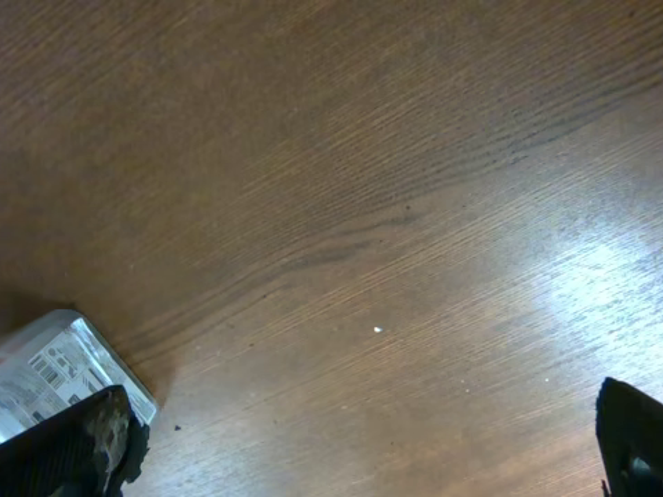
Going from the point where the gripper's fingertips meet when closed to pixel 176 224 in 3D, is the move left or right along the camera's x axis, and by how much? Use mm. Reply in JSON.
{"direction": "left", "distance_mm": 105}

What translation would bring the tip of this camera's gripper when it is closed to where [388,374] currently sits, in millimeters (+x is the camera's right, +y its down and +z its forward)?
(39, 59, 237)

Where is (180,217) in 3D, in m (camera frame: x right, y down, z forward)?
(-0.098, -0.020, 0.295)

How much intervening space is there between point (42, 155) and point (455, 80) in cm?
25.8

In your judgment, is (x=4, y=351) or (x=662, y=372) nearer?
(x=4, y=351)

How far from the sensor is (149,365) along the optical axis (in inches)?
13.40

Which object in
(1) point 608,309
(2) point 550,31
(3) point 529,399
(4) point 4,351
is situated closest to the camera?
(2) point 550,31

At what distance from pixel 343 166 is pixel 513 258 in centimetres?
12.8

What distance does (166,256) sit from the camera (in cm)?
30.6

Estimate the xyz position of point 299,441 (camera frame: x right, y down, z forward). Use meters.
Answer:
(-0.026, 0.154, 0.359)

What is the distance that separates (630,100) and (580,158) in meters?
0.04

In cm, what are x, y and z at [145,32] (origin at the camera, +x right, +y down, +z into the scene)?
(-10.5, -12.3, 25.6)

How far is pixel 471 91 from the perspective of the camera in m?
0.26

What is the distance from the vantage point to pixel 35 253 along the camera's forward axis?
12.26 inches

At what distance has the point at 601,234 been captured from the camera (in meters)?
0.28

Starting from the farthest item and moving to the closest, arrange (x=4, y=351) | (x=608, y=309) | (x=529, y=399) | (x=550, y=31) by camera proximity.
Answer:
(x=529, y=399)
(x=608, y=309)
(x=4, y=351)
(x=550, y=31)

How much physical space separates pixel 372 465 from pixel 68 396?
0.23m

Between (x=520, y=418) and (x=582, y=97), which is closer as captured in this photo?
(x=582, y=97)

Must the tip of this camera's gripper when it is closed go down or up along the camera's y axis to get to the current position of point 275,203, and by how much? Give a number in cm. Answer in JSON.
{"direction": "up", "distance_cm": 6.3}

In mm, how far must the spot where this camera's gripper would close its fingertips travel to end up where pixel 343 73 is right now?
212

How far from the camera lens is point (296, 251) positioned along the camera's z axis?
30.0cm

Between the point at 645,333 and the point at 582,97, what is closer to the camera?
the point at 582,97

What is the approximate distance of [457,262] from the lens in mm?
297

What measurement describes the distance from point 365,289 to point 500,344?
107 millimetres

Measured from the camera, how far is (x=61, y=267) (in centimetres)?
31.4

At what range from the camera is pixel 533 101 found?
257 millimetres

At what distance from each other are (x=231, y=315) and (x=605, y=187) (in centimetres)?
26.1
